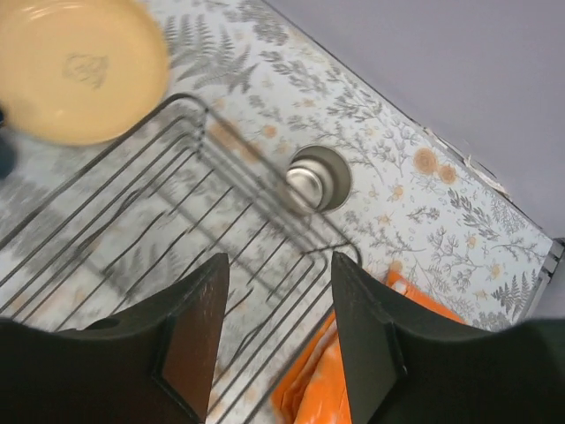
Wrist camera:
Operator: Which half, bottom or top, does the yellow plate at pixel column 85, row 62 occupy after the frame is given a three-quarter turn anticlockwise?
Robot: top
Operator: Which side of centre would the yellow plate at pixel column 85, row 62 appear on in a copy of this photo wrongly mirrored left-to-right once, left or right?
Robot: right
